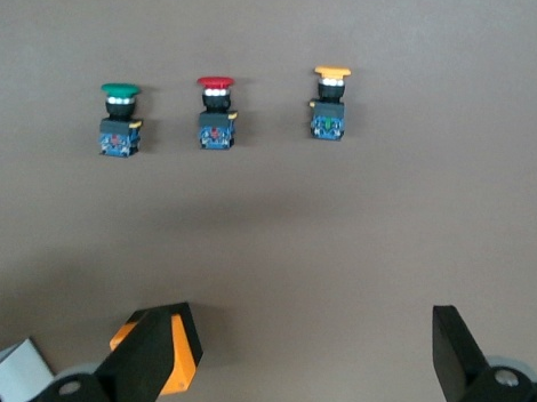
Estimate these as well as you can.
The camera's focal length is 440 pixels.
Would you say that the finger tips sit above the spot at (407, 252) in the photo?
no
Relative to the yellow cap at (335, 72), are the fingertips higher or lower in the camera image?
lower
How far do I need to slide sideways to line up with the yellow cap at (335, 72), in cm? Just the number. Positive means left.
-1.8
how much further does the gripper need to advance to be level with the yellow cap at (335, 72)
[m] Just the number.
0.320
